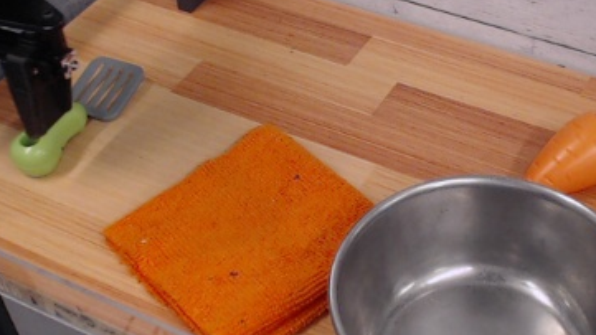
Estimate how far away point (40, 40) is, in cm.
43.3
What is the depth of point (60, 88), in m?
0.469
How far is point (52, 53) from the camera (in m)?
0.435
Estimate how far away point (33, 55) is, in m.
0.432
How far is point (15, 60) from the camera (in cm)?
43.0
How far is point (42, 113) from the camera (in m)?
0.452
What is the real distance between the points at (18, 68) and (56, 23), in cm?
2.8
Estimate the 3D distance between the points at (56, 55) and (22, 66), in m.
0.015
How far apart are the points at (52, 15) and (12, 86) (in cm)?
4.1
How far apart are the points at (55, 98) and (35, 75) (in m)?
0.033
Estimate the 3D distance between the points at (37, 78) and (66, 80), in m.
0.026
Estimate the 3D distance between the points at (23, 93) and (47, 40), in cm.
2.9
